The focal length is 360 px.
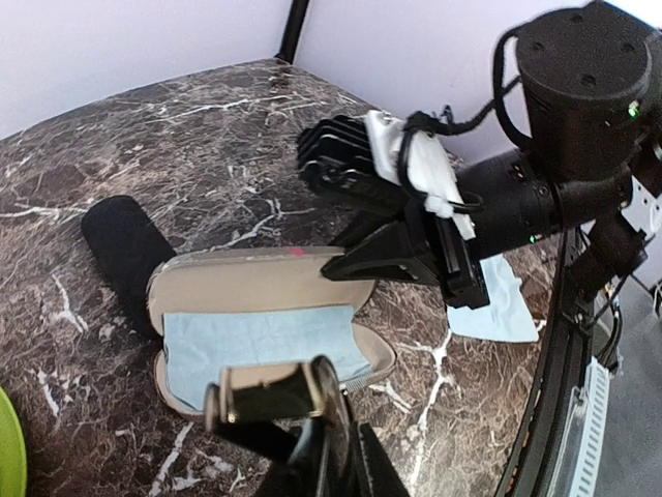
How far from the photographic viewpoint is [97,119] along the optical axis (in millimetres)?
420

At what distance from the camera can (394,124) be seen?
15.3 cm

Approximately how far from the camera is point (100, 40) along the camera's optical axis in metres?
0.410

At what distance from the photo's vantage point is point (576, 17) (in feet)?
0.330

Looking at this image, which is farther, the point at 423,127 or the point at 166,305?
the point at 166,305

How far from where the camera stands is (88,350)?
8.90 inches

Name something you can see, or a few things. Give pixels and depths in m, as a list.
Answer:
- light blue cloth [260,343]: 0.227 m

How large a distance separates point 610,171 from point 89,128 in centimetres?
54.9

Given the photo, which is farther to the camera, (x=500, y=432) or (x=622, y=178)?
(x=500, y=432)

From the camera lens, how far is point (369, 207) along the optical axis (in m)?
0.157

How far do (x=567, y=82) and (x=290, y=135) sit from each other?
438 millimetres

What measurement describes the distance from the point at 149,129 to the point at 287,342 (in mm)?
366

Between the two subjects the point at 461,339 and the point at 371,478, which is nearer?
the point at 371,478

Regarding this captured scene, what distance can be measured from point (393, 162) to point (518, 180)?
82mm

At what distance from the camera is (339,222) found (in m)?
0.400

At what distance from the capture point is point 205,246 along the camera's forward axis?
1.070 feet

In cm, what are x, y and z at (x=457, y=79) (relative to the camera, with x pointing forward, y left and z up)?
(60.8, -26.6, 33.4)

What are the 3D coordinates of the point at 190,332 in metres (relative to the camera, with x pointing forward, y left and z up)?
(0.206, 0.081, -0.051)
